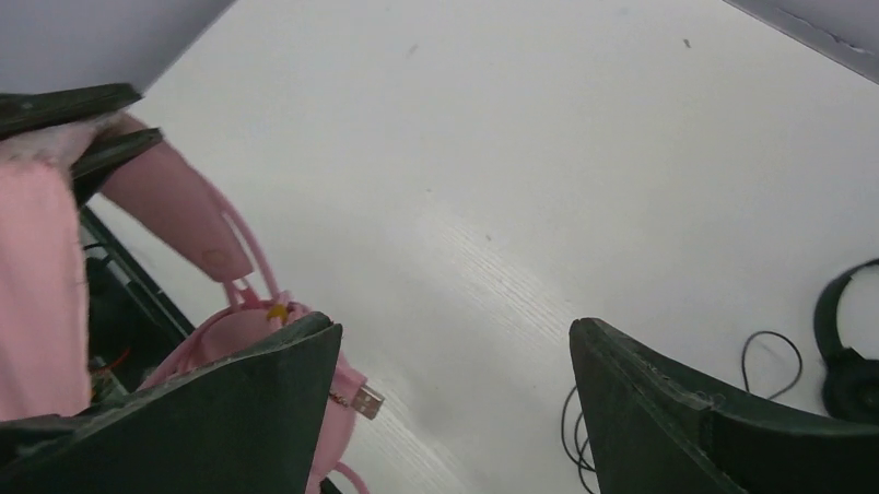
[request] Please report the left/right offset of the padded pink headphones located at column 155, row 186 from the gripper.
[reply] The TCP must translate sideways to align with the padded pink headphones located at column 155, row 186, by 132 mm to the left.
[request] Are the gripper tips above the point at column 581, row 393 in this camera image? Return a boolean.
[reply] True.
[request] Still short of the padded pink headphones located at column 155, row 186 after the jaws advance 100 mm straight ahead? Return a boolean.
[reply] false
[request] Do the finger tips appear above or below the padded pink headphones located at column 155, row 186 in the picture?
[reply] The finger tips appear below the padded pink headphones located at column 155, row 186 in the picture.
